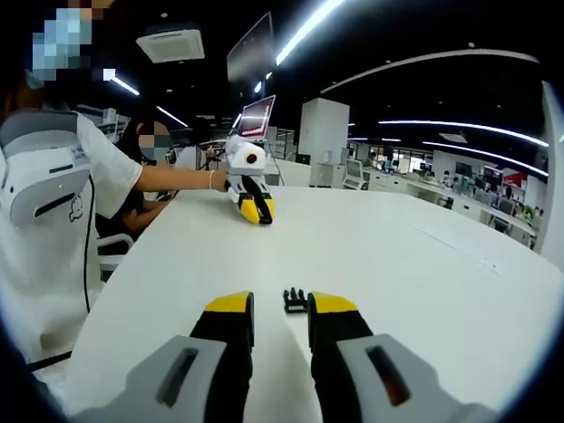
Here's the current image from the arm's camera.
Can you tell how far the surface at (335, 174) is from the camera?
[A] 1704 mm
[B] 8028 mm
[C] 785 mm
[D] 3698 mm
D
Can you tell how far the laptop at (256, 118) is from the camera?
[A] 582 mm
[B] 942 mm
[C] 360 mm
B
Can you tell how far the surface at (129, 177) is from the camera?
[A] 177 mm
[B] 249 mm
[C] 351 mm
C
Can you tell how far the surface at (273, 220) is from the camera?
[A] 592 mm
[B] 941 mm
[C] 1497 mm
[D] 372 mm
D
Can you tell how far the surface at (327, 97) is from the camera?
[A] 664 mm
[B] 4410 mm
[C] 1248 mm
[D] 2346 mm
B
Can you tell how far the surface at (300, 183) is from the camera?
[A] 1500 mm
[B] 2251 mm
B
